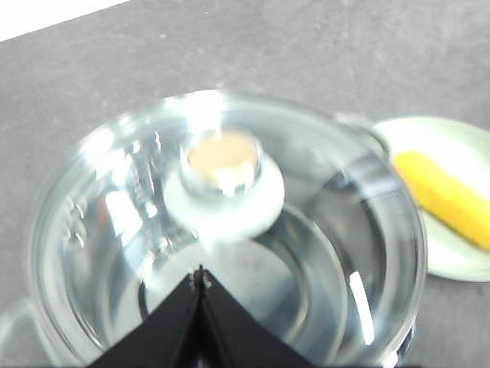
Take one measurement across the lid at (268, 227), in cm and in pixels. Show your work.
Real size ≈ 24.3 cm
Endpoints: (33, 227), (421, 227)
Apparent size = 421 − 33 = 388 px
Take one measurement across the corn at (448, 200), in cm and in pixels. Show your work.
Real size ≈ 3.8 cm
Endpoints: (437, 217), (461, 182)
Apparent size = √((461 − 437)² + (217 − 182)²) = 42 px
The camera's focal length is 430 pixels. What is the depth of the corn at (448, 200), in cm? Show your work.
Depth = focal length × real size ÷ apparent size = 430 × 3.8 ÷ 42 = 38.9 cm
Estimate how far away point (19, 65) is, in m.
0.642
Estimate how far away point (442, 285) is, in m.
0.386
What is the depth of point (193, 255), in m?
0.399
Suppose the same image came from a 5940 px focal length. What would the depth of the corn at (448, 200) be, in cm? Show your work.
Depth = focal length × real size ÷ apparent size = 5940 × 3.8 ÷ 42 = 537.4 cm
